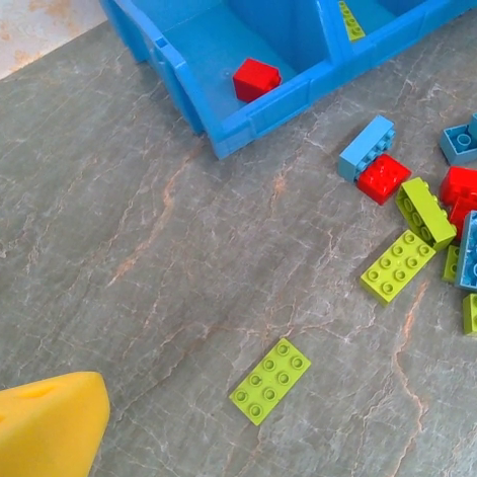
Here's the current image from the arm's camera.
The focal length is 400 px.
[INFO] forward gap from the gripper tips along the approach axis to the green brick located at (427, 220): 25 cm
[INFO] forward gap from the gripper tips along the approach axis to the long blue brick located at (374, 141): 32 cm
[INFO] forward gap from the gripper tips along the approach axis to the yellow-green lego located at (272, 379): 17 cm
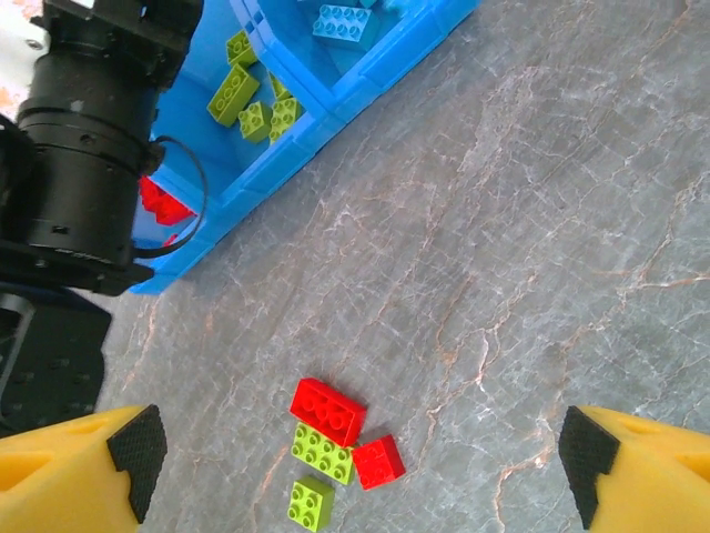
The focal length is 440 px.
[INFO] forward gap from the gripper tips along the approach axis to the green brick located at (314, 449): 20 cm
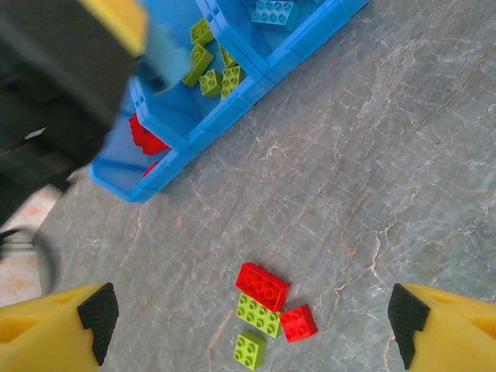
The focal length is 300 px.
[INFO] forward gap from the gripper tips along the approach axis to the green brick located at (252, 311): 20 cm
